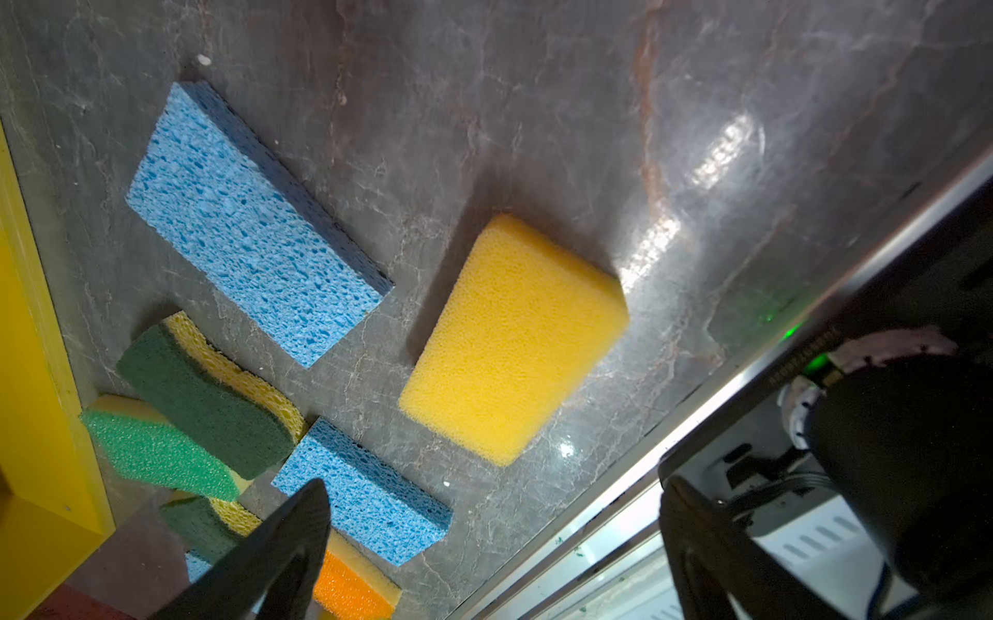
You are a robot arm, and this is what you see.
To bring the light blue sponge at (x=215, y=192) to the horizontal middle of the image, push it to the right.
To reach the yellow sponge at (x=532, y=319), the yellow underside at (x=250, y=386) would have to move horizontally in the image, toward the right.
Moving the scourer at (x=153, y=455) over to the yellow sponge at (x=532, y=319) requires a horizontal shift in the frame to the right.
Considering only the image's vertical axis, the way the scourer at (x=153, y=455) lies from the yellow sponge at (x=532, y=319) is down.
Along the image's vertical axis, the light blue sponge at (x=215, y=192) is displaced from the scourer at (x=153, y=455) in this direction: up.
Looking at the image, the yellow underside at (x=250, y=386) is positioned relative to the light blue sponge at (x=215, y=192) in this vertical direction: down.
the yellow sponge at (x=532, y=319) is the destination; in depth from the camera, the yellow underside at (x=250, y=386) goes closer
